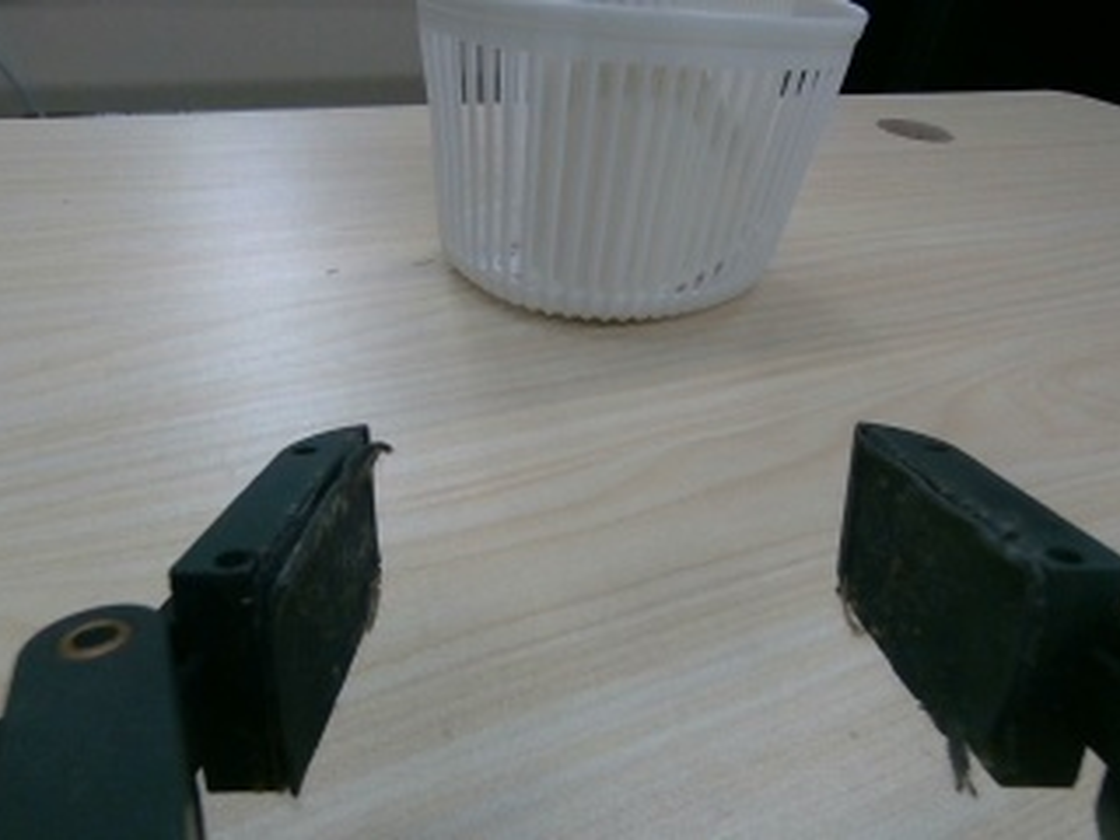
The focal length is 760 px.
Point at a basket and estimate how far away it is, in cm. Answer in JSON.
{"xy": [628, 113], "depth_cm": 20.9}
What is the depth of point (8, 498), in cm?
17.0
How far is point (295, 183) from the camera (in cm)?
33.6
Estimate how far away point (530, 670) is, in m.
0.148
